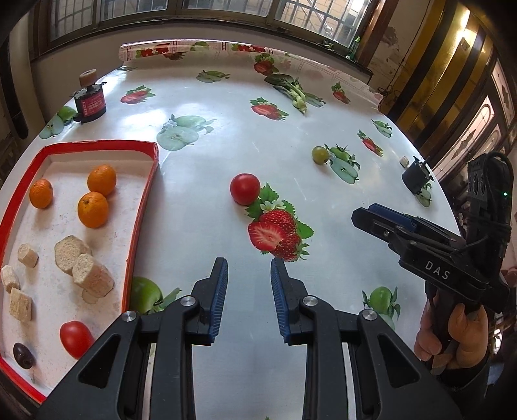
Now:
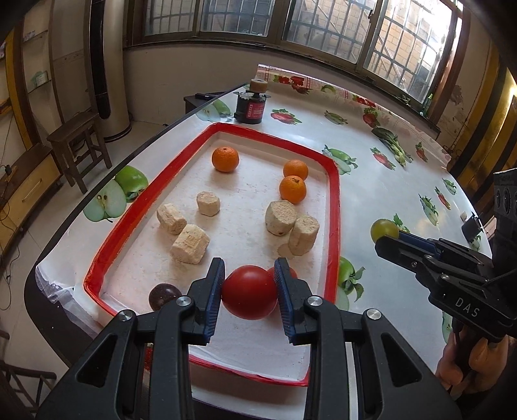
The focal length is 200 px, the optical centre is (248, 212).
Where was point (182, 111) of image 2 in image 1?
hidden
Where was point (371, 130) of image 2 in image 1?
[263, 79]
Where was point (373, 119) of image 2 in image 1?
[268, 66]
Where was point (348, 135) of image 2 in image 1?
[220, 92]
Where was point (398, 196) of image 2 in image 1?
[282, 155]
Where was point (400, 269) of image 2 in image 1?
[263, 277]
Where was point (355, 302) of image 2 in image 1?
hidden
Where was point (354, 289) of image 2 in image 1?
hidden
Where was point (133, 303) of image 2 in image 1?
out of view
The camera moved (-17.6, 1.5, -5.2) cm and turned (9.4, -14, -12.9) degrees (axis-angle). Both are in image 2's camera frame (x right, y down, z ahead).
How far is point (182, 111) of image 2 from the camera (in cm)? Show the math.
Same point in image 1: hidden, so can't triangulate
Depth by eye ≈ 158.0 cm
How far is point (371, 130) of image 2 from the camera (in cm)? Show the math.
Same point in image 1: (263, 79)
Lens distortion: too large to triangulate
Depth by eye ≈ 52.2 cm
